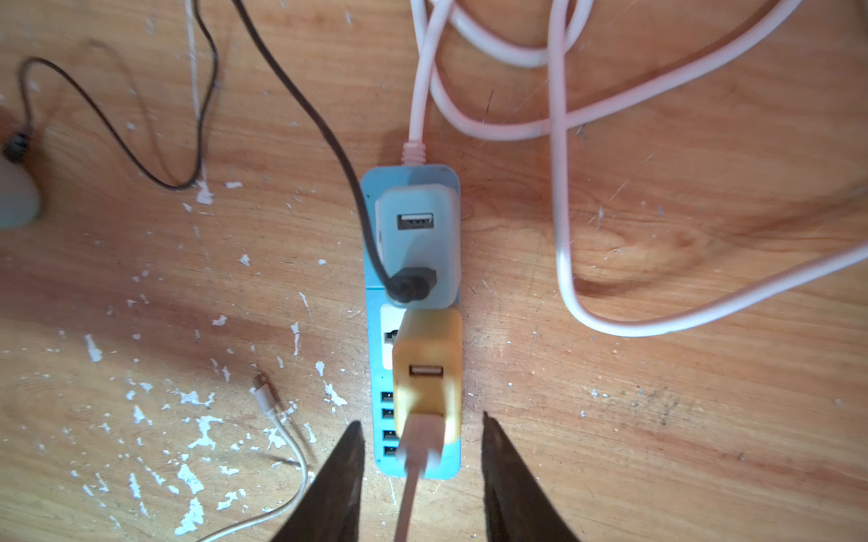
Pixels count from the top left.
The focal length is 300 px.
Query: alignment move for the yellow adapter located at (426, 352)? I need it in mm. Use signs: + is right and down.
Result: (0, -13)
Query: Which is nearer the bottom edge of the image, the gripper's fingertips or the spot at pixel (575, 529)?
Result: the spot at pixel (575, 529)
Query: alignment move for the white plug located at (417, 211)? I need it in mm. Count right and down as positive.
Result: (-3, -57)
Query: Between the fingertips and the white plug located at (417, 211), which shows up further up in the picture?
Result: the white plug located at (417, 211)
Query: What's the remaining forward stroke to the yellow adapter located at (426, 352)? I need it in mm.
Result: 21
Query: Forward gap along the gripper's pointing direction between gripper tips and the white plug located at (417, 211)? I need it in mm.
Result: 36
